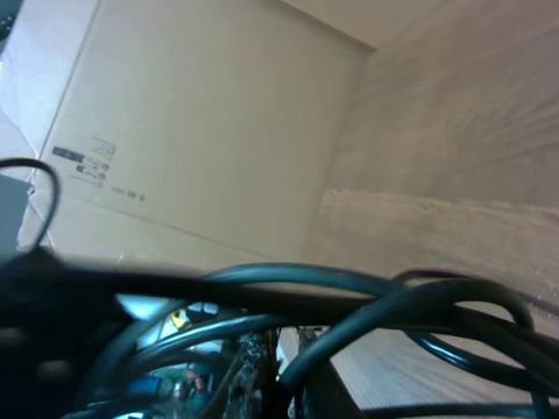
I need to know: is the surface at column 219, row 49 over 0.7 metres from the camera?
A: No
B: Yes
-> B: Yes
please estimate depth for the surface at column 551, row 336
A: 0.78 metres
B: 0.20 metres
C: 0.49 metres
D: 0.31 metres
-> D: 0.31 metres
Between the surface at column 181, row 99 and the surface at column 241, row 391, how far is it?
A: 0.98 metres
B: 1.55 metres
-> A: 0.98 metres
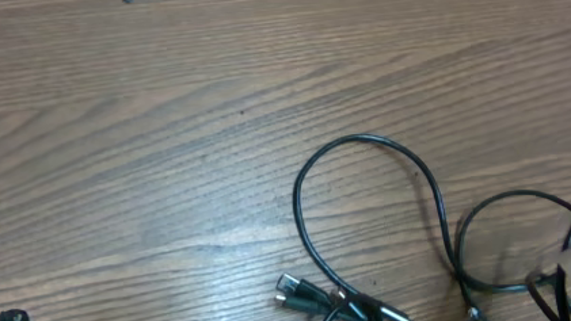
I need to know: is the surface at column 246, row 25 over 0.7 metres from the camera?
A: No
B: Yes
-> A: No
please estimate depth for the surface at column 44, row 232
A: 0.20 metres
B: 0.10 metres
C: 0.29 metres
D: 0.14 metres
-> C: 0.29 metres
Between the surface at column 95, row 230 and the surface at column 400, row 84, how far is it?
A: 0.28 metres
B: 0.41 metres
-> A: 0.28 metres
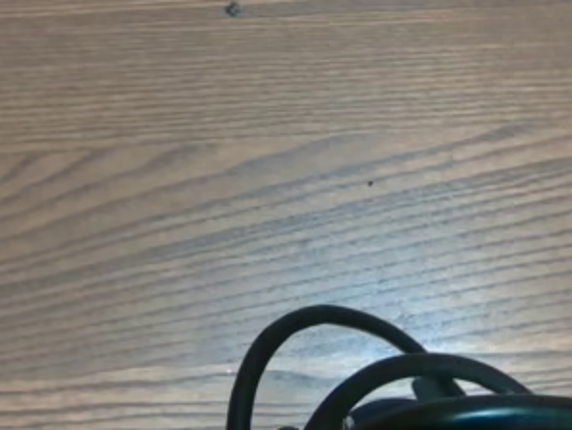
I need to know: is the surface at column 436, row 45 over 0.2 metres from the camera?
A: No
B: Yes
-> B: Yes
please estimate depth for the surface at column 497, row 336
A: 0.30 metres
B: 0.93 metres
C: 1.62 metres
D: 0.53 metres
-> A: 0.30 metres
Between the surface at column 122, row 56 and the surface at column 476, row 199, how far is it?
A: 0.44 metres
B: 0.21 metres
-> B: 0.21 metres
